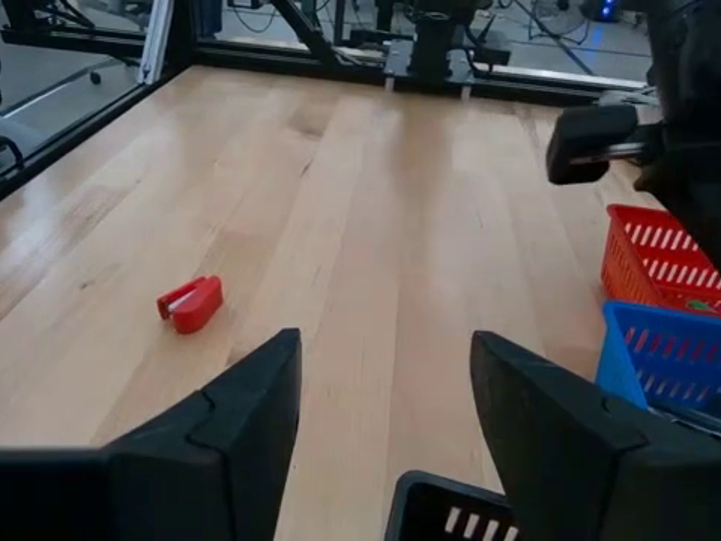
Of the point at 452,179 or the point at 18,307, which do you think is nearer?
the point at 18,307

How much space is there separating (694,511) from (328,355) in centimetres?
24.3

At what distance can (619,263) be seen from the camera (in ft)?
1.081

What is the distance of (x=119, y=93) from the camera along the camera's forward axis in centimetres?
59.5

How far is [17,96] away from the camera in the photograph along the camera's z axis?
55.8 cm

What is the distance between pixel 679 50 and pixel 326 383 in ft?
0.882

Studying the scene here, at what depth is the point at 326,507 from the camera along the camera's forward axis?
8.38 inches

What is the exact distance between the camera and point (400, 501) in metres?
0.164

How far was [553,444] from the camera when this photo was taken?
0.240ft

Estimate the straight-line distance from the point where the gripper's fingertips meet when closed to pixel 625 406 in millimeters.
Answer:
50

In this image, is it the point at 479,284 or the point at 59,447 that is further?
the point at 479,284

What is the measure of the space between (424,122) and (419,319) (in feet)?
1.173

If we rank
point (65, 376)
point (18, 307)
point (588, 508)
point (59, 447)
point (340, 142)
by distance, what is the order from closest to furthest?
point (588, 508) → point (59, 447) → point (65, 376) → point (18, 307) → point (340, 142)

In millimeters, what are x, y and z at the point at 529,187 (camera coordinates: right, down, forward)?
(167, -83, 484)

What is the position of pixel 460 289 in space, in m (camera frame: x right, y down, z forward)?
(0.070, 0.013, 0.346)

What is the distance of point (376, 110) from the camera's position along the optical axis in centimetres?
62.0

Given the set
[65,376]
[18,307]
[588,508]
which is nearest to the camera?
[588,508]

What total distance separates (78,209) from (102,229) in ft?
0.125

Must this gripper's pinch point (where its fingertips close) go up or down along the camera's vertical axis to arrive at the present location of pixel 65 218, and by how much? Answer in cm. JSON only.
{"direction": "up", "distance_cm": 5.9}

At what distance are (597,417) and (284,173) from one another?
42.2 cm

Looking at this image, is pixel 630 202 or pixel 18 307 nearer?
pixel 18 307

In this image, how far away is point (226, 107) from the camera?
1.904 feet

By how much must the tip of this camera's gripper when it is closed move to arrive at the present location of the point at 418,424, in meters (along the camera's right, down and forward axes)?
(0.023, 0.061, 0.143)

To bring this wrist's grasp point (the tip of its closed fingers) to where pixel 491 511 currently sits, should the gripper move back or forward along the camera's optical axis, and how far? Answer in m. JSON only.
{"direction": "forward", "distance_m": 0.060}

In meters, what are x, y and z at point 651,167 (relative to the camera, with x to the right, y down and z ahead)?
(0.171, -0.061, 0.290)

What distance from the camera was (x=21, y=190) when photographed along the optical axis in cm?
39.6

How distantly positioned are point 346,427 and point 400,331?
0.080 meters
